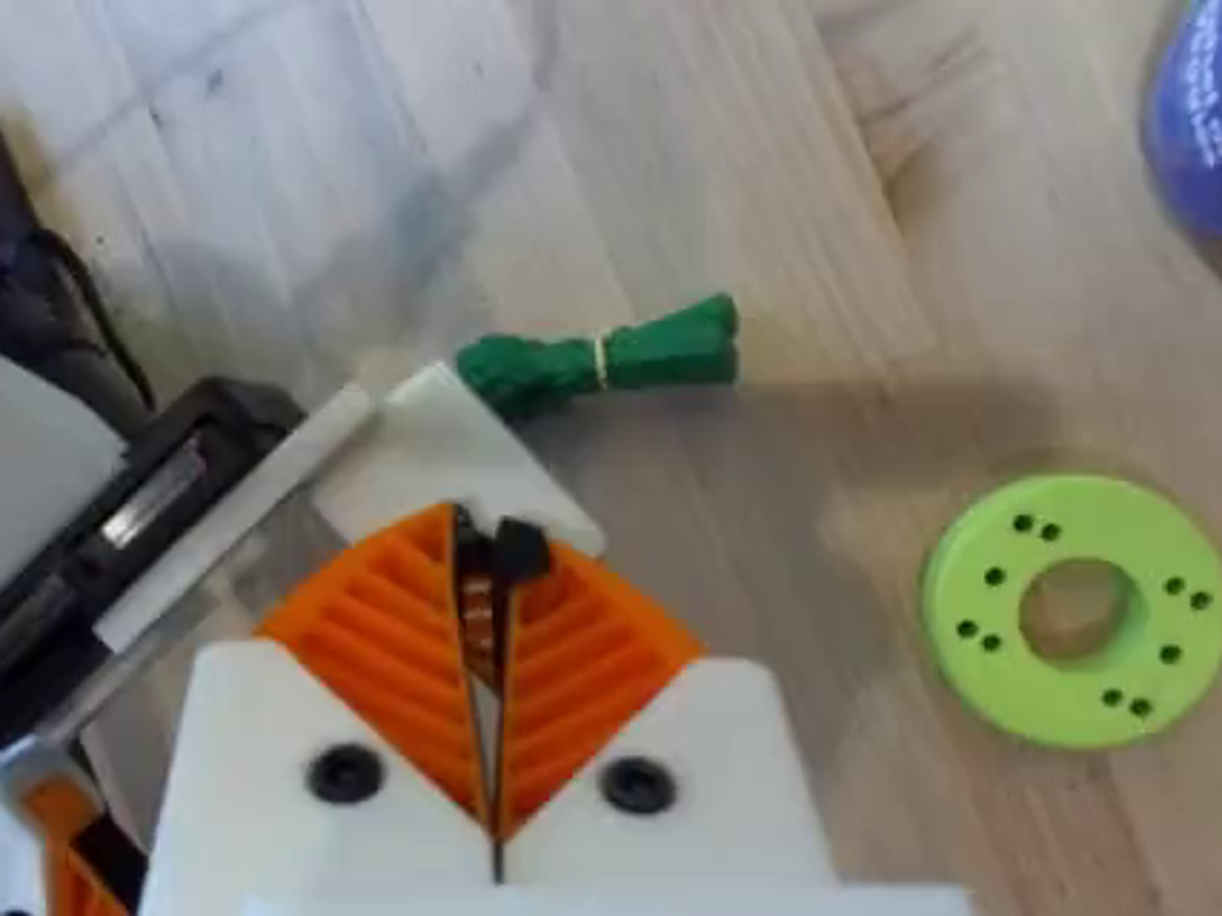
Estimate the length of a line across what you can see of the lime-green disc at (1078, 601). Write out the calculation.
Actual size ~ 8.8 cm
Opposite edges: (1078, 476), (1078, 748)
Size in the image = 748 - 476 = 272 px
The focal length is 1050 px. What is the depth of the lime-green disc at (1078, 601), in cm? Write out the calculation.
Distance = focal length * actual size / size in the image = 1050 * 8.8 / 272 = 34.0 cm
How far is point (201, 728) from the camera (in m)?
0.145
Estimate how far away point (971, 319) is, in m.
0.347
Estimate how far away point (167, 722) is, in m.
0.417
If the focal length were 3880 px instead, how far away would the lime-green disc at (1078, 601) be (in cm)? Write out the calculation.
Distance = focal length * actual size / size in the image = 3880 * 8.8 / 272 = 125.5 cm
